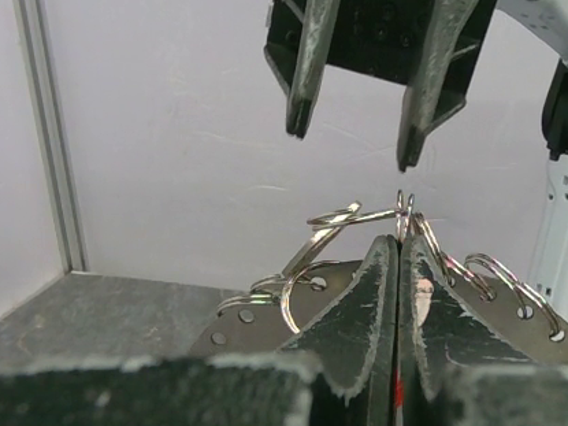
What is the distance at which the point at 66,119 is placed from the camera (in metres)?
1.03

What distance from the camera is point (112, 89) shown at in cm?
97.8

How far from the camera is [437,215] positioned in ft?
2.86

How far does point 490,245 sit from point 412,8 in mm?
710

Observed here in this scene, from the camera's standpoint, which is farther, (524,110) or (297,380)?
(524,110)

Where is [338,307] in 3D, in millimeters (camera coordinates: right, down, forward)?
(10, 16, 101)

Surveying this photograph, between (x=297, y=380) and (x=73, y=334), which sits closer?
(x=297, y=380)

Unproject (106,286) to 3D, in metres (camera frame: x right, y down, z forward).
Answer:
(-0.275, 0.116, 1.031)

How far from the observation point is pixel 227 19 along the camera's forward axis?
870 mm

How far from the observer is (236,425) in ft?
0.11

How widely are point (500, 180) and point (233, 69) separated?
0.42 meters

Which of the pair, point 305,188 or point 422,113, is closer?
point 422,113

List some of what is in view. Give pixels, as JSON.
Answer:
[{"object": "rings", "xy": [345, 218]}]

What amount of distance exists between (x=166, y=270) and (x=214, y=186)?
189 millimetres

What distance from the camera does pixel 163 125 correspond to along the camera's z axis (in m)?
0.97

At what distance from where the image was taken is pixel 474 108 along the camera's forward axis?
79.0 cm

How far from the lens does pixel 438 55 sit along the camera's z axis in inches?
6.42

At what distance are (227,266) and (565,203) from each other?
0.64 meters
